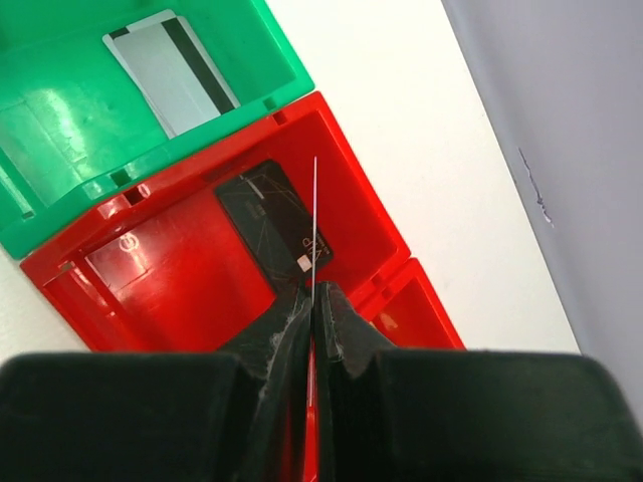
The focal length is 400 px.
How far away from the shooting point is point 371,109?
357 millimetres

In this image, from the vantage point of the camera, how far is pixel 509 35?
0.424m

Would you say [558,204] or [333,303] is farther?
[558,204]

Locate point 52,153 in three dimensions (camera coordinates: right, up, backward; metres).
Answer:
(-0.156, 0.050, -0.229)

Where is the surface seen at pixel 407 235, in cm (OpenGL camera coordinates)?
(8.1, 0.2, -36.1)

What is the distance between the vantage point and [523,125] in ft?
1.484

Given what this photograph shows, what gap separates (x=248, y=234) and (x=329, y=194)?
64 mm

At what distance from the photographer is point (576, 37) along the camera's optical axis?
37.8 cm

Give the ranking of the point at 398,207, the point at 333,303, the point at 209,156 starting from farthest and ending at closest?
the point at 398,207
the point at 209,156
the point at 333,303

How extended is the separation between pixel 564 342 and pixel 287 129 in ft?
1.422

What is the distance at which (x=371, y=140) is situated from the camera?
35.3cm

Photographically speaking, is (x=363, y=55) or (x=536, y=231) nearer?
(x=363, y=55)

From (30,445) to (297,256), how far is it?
0.268 m

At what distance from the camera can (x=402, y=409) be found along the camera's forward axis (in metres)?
0.030

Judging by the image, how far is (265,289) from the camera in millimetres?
284

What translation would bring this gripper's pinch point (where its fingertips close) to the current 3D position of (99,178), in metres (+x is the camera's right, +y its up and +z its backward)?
(-0.094, 0.045, -0.024)

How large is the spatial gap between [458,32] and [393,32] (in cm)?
10.5

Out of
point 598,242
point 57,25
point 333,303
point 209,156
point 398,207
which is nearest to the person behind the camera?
point 333,303

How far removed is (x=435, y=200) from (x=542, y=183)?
173 millimetres

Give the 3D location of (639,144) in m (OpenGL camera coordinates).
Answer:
(0.307, 0.090, -0.374)

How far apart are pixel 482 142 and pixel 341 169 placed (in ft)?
0.836

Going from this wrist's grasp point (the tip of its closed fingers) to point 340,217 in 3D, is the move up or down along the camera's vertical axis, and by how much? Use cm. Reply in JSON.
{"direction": "up", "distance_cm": 3.3}

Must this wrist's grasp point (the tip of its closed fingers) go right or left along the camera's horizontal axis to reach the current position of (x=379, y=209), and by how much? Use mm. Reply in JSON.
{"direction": "right", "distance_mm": 40}

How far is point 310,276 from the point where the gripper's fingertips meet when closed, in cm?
14.6

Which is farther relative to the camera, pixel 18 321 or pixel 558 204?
pixel 558 204

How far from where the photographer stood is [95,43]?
0.808 ft

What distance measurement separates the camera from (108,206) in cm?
17.3
